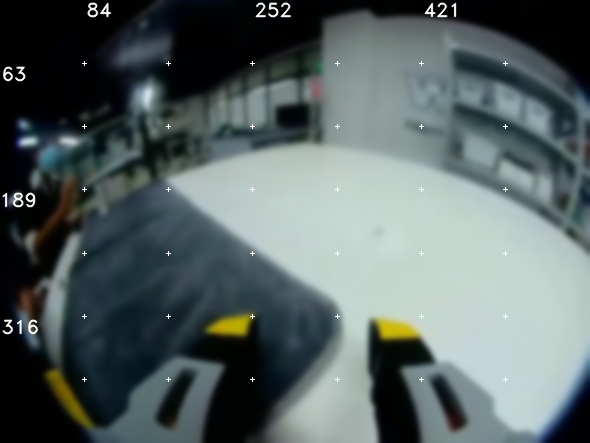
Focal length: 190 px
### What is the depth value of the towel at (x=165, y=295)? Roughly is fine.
15 cm

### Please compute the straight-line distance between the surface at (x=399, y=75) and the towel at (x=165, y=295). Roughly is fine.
271 cm

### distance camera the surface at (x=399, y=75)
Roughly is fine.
159 cm

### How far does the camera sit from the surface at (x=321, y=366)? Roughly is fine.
11 cm

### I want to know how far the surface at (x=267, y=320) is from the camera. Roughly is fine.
14 cm

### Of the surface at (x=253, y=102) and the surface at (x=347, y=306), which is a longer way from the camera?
the surface at (x=253, y=102)

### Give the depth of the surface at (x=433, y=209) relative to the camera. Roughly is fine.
32 cm

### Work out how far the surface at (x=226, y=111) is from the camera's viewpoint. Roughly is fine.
460 cm

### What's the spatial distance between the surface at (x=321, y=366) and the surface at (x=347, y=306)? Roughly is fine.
6 cm

